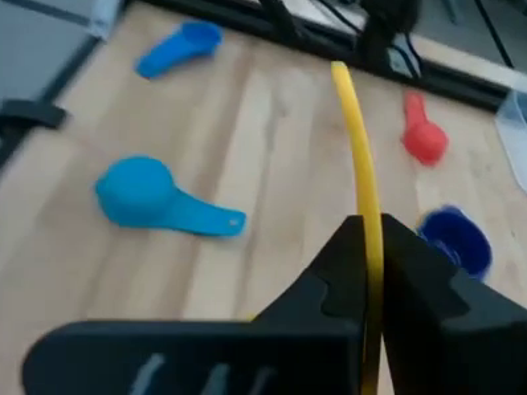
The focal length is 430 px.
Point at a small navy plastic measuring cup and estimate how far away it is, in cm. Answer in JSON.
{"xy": [450, 233], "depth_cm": 43.1}
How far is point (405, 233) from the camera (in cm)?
9.3
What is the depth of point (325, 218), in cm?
45.2
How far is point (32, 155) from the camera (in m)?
0.392
